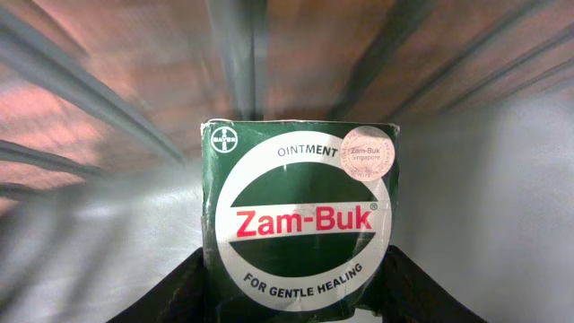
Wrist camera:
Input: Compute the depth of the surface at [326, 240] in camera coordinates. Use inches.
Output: Estimated at 2.9 in.
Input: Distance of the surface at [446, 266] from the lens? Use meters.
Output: That's 0.199 m.
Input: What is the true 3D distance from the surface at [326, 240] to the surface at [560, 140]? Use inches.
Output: Looks like 10.0 in.
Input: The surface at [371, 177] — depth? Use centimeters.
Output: About 7.7 cm from the camera.
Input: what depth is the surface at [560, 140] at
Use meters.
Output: Approximately 0.223 m.
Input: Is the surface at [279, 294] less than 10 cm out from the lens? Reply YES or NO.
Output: YES
